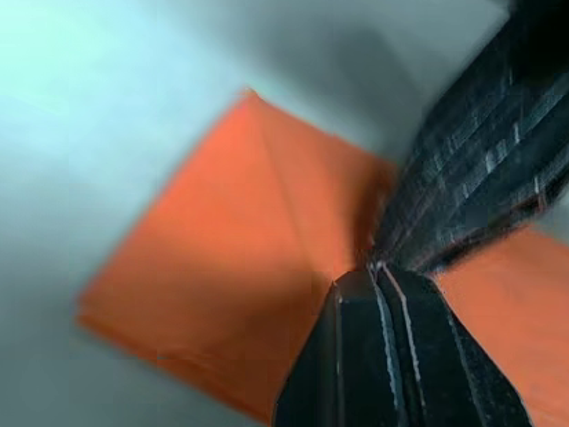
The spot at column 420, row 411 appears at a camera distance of 6cm.
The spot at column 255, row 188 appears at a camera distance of 13cm.
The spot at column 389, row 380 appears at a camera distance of 6cm.
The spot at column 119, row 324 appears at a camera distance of 11cm.
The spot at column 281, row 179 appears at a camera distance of 13cm.
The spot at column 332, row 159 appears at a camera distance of 14cm.
